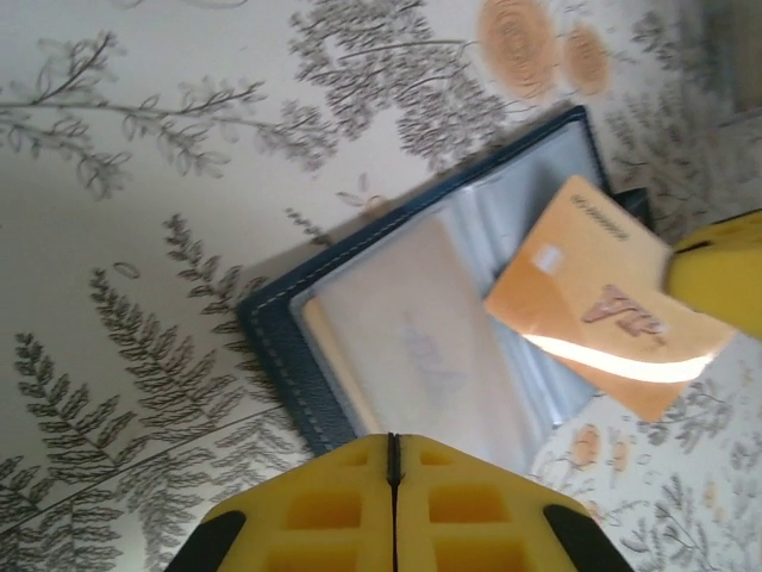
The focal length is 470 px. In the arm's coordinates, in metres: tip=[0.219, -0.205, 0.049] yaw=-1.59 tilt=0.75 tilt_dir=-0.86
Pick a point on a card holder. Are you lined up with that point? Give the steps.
Card holder: at (374, 339)
Spot straight below the gripper: (315, 419)
Error right in the picture: about 0.018 m
Error up in the picture: about 0.020 m
Picture right, in the arm's axes = (cos(yaw), sin(yaw)) = (cos(-1.59), sin(-1.59)) = (-0.019, -1.000)
Picture up, in the arm's axes = (-sin(yaw), cos(yaw)) = (1.000, -0.019)
Move = error right * picture right + error up * picture up = 0.018 * (-0.019, -1.000) + 0.020 * (1.000, -0.019) = (0.020, -0.018) m
Goal = tip + move = (0.219, -0.205) + (0.020, -0.018) = (0.239, -0.223) m
Length of the move = sqrt(0.020^2 + (-0.018)^2) = 0.027 m
Lined up (within 0.02 m)? 0.027 >= 0.02, so no
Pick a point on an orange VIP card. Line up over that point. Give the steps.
Orange VIP card: at (580, 292)
Spot straight below the gripper: (315, 419)
Error right in the picture: about 0.091 m
Error up in the picture: about 0.033 m
Picture right, in the arm's axes = (cos(yaw), sin(yaw)) = (cos(-1.59), sin(-1.59)) = (-0.019, -1.000)
Picture up, in the arm's axes = (-sin(yaw), cos(yaw)) = (1.000, -0.019)
Move = error right * picture right + error up * picture up = 0.091 * (-0.019, -1.000) + 0.033 * (1.000, -0.019) = (0.031, -0.092) m
Goal = tip + move = (0.219, -0.205) + (0.031, -0.092) = (0.250, -0.297) m
Length of the move = sqrt(0.031^2 + (-0.092)^2) = 0.097 m
Lined up before the move (within 0.02 m)? 0.097 >= 0.02, so no
